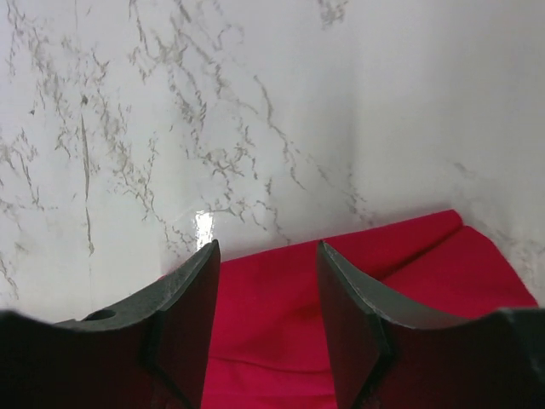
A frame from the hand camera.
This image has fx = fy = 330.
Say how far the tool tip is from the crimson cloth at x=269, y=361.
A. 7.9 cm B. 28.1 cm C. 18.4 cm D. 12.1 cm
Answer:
A.
